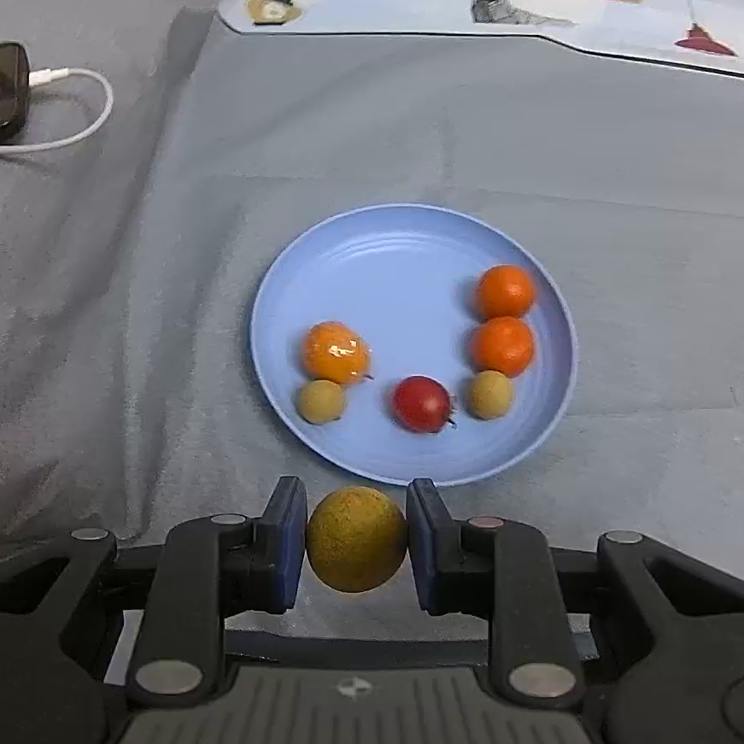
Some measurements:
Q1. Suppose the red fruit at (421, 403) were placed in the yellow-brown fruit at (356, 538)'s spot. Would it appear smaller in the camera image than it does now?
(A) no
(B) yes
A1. (A)

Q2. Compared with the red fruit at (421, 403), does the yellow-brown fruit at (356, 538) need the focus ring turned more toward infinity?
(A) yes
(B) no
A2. (B)

